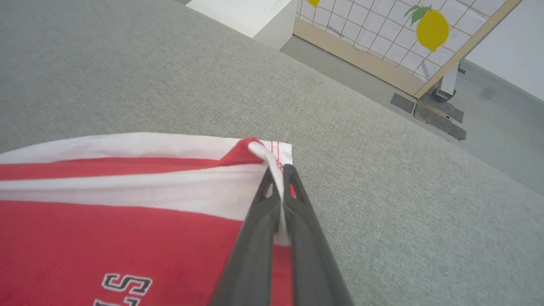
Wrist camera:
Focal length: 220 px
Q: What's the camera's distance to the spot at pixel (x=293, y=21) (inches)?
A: 28in
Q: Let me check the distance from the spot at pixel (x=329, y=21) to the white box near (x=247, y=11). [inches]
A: 10in
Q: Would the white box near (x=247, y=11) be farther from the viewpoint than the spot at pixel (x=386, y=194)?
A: yes
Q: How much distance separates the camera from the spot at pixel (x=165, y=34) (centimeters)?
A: 24cm
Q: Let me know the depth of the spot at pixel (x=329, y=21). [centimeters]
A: 66cm
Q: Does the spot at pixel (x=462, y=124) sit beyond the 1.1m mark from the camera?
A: no
